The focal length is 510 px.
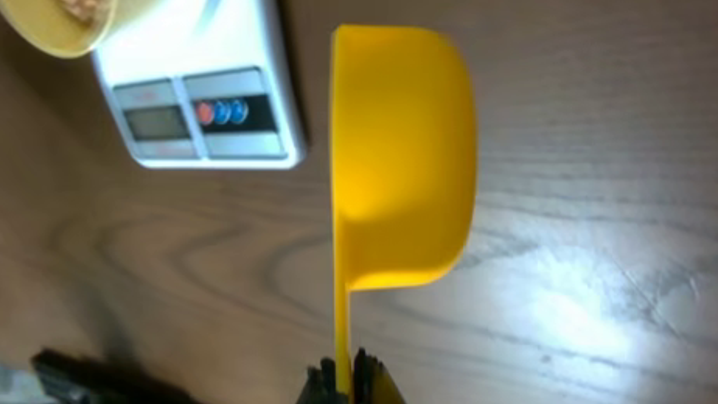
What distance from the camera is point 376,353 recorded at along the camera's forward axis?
1.118ft

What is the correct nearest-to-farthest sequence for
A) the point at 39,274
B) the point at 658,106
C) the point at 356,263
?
the point at 356,263 < the point at 658,106 < the point at 39,274

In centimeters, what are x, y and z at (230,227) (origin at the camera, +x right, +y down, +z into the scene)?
(-9.5, 1.9, 36.9)

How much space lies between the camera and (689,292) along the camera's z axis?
0.757 ft

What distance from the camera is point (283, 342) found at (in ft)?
1.265

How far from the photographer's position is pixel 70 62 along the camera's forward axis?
395 millimetres

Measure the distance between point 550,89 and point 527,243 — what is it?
0.077 m

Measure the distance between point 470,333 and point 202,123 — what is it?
20.9cm

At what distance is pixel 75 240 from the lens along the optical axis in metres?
0.493

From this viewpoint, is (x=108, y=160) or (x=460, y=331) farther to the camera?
(x=108, y=160)

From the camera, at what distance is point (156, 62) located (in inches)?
12.40

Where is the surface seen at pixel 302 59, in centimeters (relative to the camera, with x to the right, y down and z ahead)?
(-3.2, -8.0, 28.8)

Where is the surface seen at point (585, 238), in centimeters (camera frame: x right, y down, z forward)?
(10.8, 1.8, 24.5)

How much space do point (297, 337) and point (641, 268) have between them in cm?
23.6

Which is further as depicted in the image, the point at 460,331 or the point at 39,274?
the point at 39,274

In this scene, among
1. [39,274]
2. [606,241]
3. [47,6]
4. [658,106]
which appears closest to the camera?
[658,106]

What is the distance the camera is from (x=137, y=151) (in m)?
0.366

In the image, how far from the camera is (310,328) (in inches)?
14.37

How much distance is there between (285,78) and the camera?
0.926 ft

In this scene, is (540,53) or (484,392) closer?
(540,53)

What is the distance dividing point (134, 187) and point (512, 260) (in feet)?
1.002

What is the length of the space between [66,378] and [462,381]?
50.3 centimetres

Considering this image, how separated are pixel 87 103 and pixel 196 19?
0.596 feet
